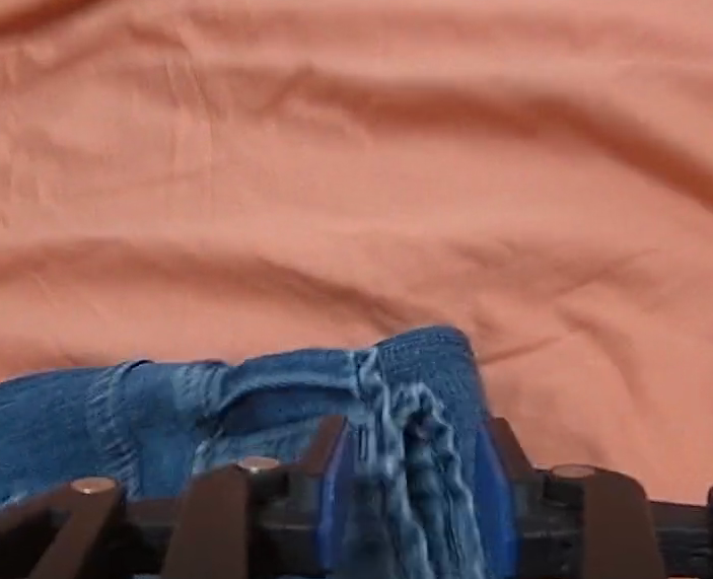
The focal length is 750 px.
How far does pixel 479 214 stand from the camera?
0.925ft

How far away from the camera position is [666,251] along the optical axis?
0.24m

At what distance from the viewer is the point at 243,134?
0.39m

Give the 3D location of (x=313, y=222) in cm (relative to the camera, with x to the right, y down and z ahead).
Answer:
(-1.8, -2.8, 31.7)

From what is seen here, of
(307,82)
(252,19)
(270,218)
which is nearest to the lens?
(270,218)

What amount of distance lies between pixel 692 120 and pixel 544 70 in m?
0.07

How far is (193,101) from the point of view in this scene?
1.451ft

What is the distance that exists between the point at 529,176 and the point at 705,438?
128 mm

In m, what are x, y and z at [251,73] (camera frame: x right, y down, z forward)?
(-0.061, -0.122, 0.416)

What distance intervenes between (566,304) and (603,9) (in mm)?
174

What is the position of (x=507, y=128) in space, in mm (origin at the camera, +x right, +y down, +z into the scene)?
(61, -66, 300)

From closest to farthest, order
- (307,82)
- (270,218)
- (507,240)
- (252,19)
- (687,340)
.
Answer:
(687,340), (507,240), (270,218), (307,82), (252,19)

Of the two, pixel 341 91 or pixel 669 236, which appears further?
pixel 341 91

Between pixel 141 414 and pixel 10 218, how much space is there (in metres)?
0.31

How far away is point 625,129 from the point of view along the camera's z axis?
0.26m

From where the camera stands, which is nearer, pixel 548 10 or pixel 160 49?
pixel 548 10

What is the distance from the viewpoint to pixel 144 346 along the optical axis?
313 millimetres

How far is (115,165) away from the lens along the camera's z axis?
17.20 inches

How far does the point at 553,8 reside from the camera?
353 millimetres

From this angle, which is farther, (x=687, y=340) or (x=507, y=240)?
(x=507, y=240)

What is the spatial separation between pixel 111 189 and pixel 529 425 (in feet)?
0.97

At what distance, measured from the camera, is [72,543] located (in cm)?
7.6

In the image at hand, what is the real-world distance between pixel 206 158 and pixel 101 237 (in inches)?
2.72
